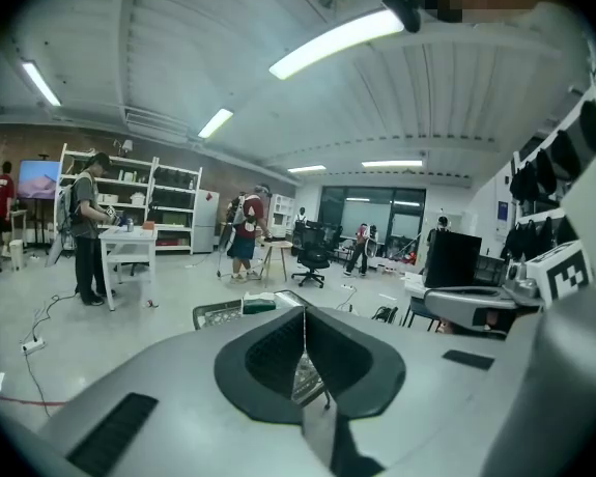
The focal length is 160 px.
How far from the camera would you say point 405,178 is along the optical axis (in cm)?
375.5

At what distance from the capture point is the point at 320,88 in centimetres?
151.7

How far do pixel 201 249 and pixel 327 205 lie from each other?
415.8 cm

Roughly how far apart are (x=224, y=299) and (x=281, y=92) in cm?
294.5

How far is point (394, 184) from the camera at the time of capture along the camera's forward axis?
13.069ft

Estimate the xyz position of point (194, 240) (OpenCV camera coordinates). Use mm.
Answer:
(-2401, 51, 3262)

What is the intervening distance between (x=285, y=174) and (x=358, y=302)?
465.2 centimetres

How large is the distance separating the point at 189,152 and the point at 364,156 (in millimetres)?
4284

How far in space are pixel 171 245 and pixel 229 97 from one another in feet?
10.248

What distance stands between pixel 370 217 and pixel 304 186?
2.696 m

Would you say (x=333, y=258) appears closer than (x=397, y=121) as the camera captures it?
No

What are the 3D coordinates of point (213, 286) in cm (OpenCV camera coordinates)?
(-127.4, 73.1, 214.8)

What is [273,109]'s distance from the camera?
209.9cm

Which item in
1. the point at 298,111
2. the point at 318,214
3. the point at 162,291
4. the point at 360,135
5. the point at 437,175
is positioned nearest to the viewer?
the point at 162,291

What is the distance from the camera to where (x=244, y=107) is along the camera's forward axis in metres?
2.045

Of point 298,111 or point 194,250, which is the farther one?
point 194,250

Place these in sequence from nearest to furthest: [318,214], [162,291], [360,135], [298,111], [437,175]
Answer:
[162,291], [298,111], [360,135], [437,175], [318,214]

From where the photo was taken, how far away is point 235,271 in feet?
7.815

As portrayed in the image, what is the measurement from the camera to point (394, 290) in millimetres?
2797

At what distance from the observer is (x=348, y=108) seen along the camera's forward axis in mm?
1799

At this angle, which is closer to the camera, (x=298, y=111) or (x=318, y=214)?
(x=298, y=111)

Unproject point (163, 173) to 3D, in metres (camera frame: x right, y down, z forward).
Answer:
(-2.729, -1.279, 2.450)

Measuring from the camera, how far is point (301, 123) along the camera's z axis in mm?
2445
